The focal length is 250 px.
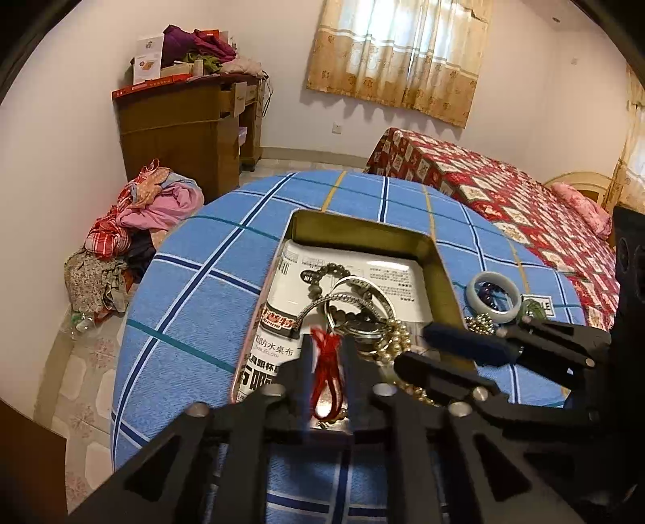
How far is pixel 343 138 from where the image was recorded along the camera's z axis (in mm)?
1984

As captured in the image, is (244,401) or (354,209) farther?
(354,209)

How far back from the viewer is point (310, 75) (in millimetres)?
1490

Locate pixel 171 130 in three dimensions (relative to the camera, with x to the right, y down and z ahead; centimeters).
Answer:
(-70.1, -67.2, 81.9)

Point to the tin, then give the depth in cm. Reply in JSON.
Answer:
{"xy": [363, 232], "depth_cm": 25.4}

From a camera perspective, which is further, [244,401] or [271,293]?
[271,293]

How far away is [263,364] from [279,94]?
221.4 cm

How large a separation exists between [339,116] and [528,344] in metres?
2.252

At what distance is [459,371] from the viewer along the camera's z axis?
0.096 meters

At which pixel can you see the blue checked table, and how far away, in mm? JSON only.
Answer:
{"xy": [194, 306], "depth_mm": 181}

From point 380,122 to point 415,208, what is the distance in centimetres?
200.1

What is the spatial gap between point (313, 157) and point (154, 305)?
88.01 inches

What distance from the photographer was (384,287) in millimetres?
243

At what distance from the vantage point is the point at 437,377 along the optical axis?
0.333 feet

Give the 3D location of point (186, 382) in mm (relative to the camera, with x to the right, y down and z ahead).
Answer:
(-93, 70, 137)

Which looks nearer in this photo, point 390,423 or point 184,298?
point 390,423

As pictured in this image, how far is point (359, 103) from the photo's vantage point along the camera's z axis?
173.5 centimetres

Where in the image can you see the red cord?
[327, 371]

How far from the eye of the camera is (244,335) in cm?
17.4

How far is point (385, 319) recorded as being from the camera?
20.0cm
